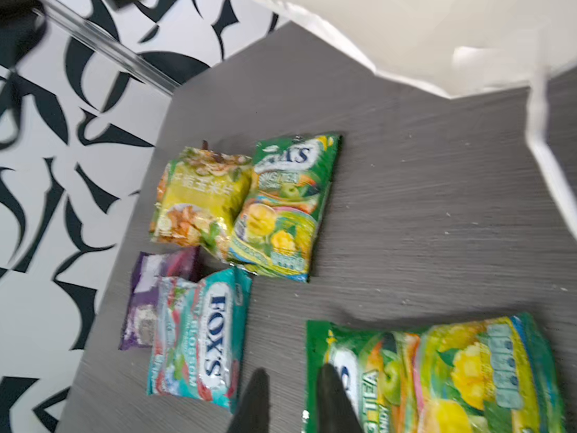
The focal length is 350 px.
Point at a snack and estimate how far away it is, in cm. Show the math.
Position in the image: (276, 226)
Edge pixels: (265, 275), (298, 137)
Size in pixels = √((298 - 265)² + (275 - 137)²) = 142 px
Real size ≈ 14.8 cm
Distance from the camera = focal length · real size / size in pixels = 350 · 14.8 / 142 = 36.5 cm
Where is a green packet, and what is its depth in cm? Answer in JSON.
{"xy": [450, 390], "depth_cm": 20.3}
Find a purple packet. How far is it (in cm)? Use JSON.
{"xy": [178, 264], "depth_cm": 48.2}
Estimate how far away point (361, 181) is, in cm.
34.8
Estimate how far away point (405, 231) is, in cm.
29.4
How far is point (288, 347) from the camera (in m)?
0.334
